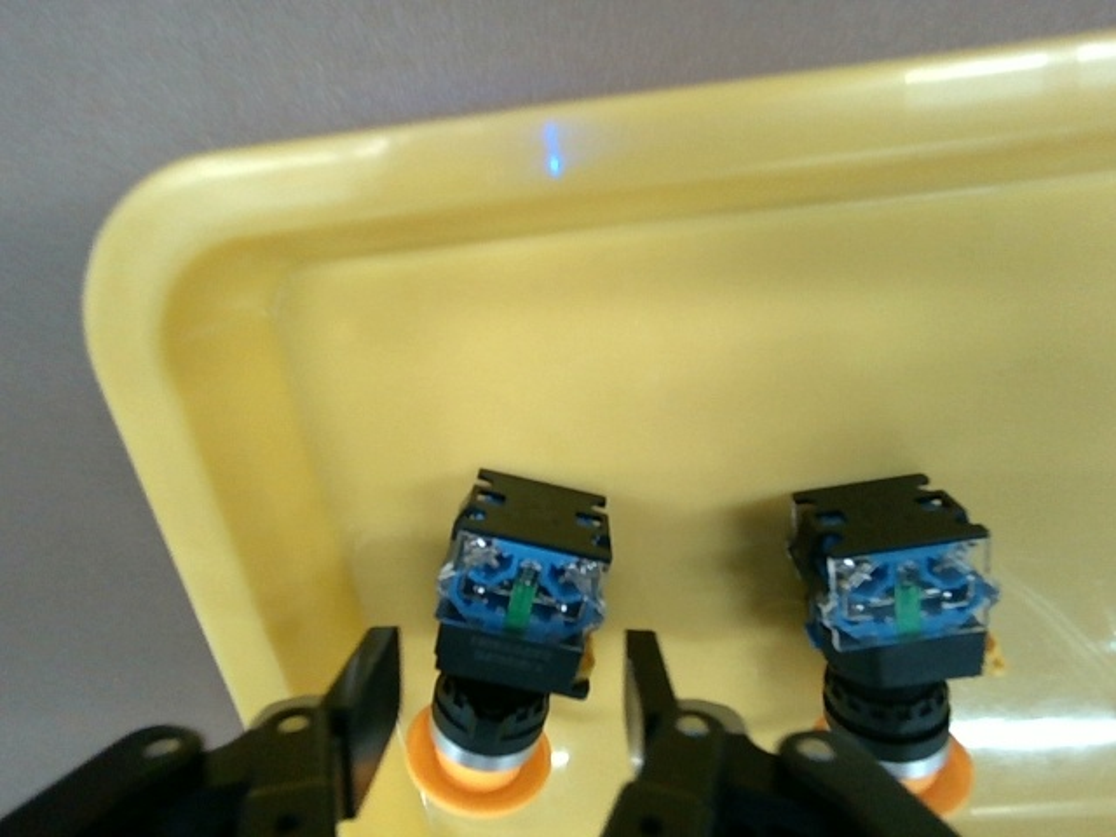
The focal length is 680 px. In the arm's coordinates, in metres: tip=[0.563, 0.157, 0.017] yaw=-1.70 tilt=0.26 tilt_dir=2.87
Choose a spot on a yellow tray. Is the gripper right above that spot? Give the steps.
Yellow tray: at (700, 304)
Where the gripper would land: (517, 666)
Error right in the image ≈ 0.042 m
Error up in the image ≈ 0.084 m
Image right, in the arm's axes = (cos(yaw), sin(yaw)) = (cos(-1.70), sin(-1.70)) = (-0.129, -0.992)
Image up, in the arm's axes = (-sin(yaw), cos(yaw)) = (0.992, -0.129)
Move = error right × image right + error up × image up = 0.042 × (-0.129, -0.992) + 0.084 × (0.992, -0.129) = (0.078, -0.052) m
Target = tip + move = (0.563, 0.157) + (0.078, -0.052) = (0.641, 0.105) m
Length of the move = √(0.078² + (-0.052)²) = 0.094 m
Lined up (within 0.02 m)? 0.094 ≥ 0.02, so no
